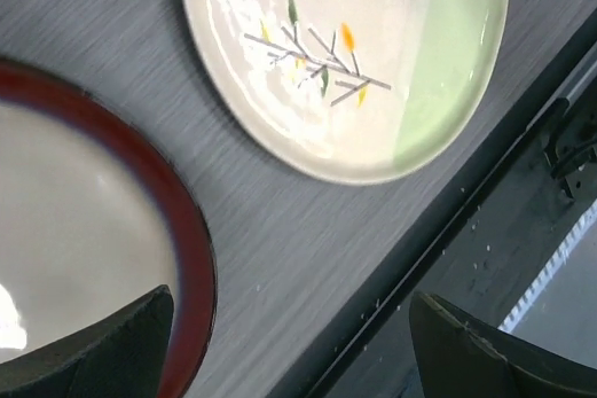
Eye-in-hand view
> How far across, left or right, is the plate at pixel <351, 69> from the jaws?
Just about 1.2 inches to the right.
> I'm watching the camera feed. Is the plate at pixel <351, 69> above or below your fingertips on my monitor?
The plate at pixel <351, 69> appears above the fingertips in the image.
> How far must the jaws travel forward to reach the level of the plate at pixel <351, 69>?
About 6.0 inches, forward only.
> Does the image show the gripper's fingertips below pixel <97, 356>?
No.
